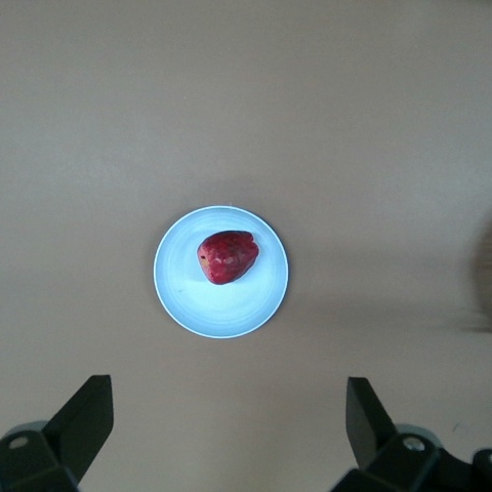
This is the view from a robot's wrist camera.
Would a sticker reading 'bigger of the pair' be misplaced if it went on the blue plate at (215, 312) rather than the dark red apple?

no

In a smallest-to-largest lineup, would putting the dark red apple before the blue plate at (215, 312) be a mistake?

no

